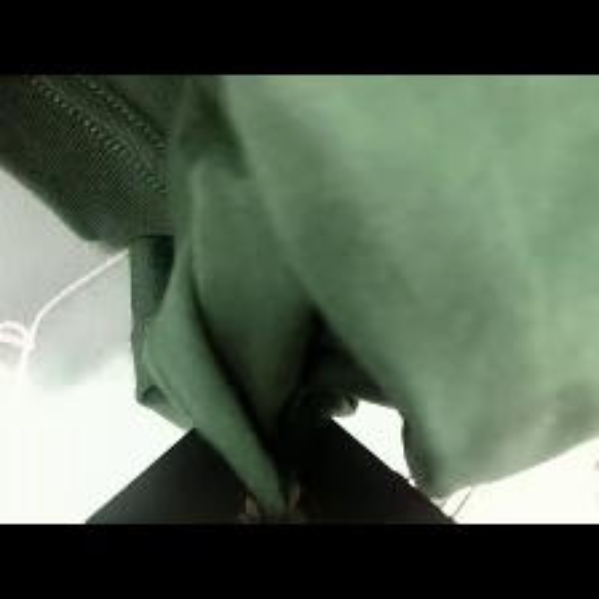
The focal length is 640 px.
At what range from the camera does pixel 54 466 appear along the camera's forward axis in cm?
17.0

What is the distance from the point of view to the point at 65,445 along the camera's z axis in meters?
0.170

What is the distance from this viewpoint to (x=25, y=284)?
154mm

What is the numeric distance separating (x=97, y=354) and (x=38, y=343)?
0.016 metres

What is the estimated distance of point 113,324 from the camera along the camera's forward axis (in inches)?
6.66

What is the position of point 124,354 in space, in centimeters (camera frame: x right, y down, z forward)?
(-4.2, 1.2, 17.4)

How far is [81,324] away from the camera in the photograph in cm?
16.5

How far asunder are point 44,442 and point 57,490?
0.015m

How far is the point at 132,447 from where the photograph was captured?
18.3 cm

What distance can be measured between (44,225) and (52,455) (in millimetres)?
61

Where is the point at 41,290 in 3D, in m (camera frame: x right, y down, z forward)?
(-0.058, -0.005, 0.157)

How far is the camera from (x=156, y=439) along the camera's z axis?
0.615 feet

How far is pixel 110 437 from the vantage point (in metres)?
0.178

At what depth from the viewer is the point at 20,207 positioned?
14.8 cm

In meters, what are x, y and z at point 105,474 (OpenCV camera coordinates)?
(-0.048, 0.046, 0.179)

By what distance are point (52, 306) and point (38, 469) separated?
4.3 cm
